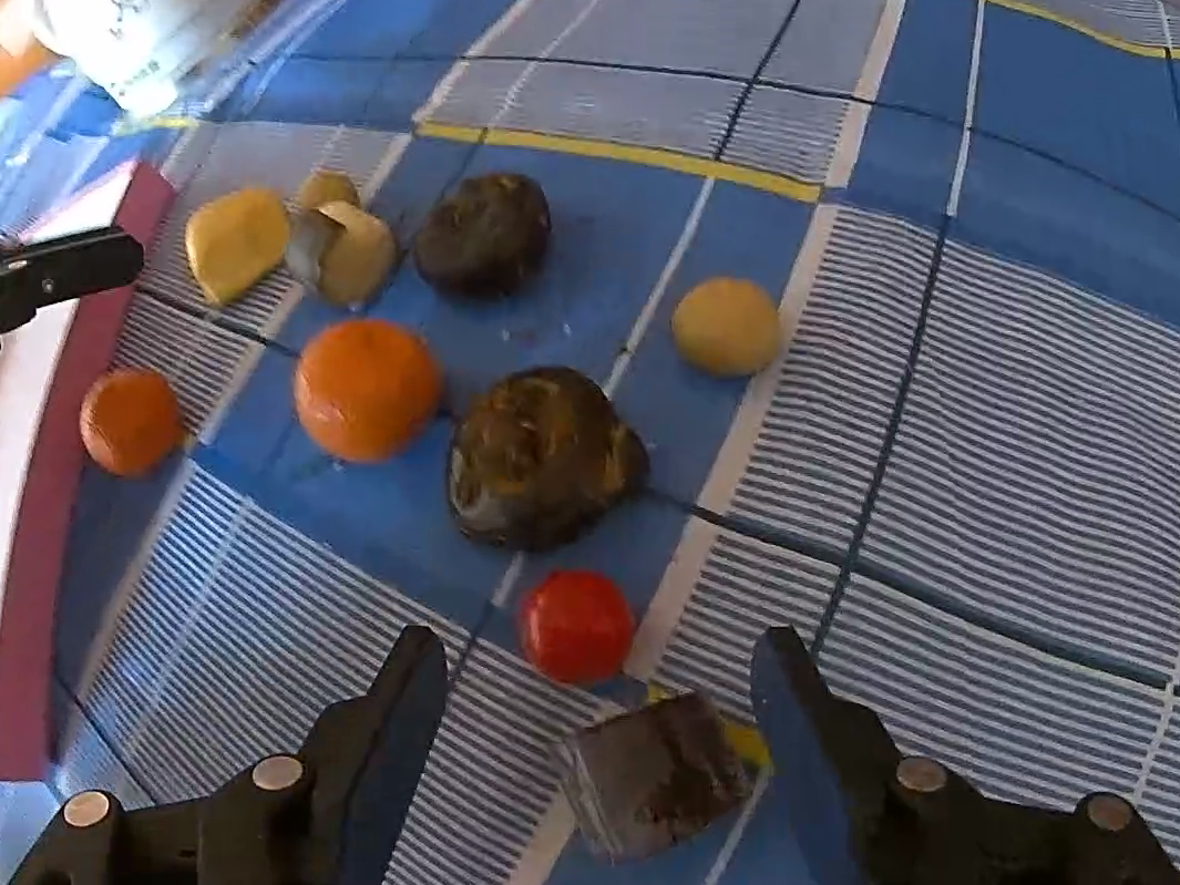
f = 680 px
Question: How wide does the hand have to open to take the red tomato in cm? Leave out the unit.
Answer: 2.7

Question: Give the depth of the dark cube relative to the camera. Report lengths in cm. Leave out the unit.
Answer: 11.4

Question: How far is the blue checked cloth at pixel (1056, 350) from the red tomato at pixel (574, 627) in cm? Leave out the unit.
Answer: 14.8

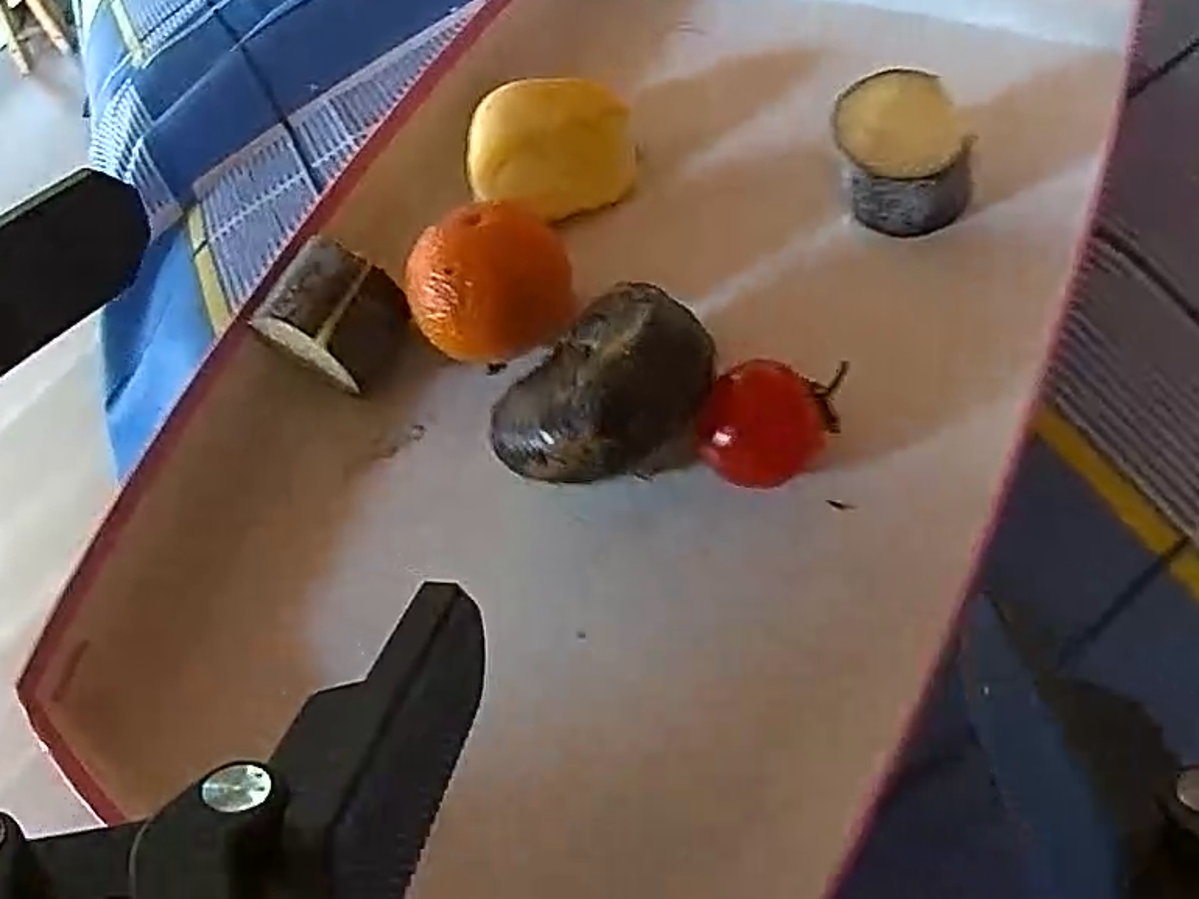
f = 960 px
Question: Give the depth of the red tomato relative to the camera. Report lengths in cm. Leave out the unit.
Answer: 18.5

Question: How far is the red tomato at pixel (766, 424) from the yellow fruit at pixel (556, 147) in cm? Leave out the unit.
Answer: 10.2

